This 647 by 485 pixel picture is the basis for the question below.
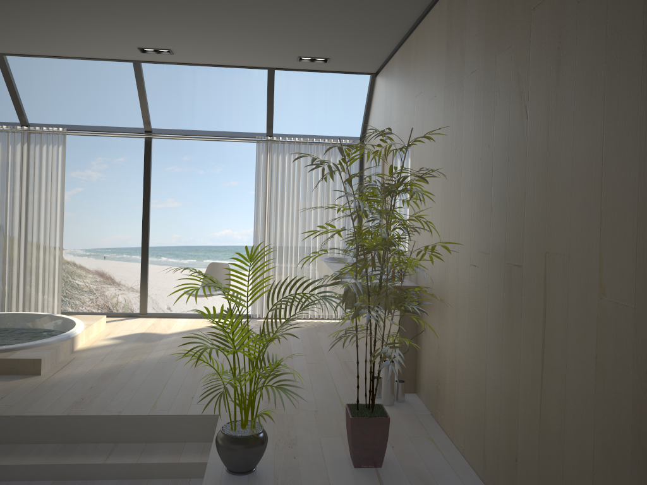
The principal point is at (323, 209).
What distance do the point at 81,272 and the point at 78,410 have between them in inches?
509

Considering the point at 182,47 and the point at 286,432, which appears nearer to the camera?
the point at 286,432

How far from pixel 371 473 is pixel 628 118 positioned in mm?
2043

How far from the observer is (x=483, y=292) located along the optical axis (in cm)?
281

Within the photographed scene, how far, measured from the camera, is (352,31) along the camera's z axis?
4560 millimetres

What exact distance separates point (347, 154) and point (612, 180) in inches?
46.4

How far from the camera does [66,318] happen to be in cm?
548

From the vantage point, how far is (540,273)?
2.22 meters

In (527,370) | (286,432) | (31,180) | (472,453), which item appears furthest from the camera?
(31,180)

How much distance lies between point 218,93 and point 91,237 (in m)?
5.47

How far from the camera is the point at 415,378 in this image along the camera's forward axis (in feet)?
13.2

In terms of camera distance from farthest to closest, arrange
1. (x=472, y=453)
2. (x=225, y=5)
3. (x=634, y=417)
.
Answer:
1. (x=225, y=5)
2. (x=472, y=453)
3. (x=634, y=417)

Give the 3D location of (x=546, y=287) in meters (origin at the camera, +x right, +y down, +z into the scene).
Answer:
(0.86, 0.31, 2.17)

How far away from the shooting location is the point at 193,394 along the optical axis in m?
3.86

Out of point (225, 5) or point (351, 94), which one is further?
point (351, 94)

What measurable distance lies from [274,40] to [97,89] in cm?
1227

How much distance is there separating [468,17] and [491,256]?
54.1 inches

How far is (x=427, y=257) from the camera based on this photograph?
150 inches

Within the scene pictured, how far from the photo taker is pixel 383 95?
18.1 feet

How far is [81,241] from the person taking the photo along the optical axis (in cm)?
1536

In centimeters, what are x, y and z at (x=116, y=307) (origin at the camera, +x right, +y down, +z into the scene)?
(-586, 280, 1583)

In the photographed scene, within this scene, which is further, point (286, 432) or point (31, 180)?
point (31, 180)

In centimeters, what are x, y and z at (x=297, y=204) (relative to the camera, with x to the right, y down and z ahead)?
(-30, -5, 644)
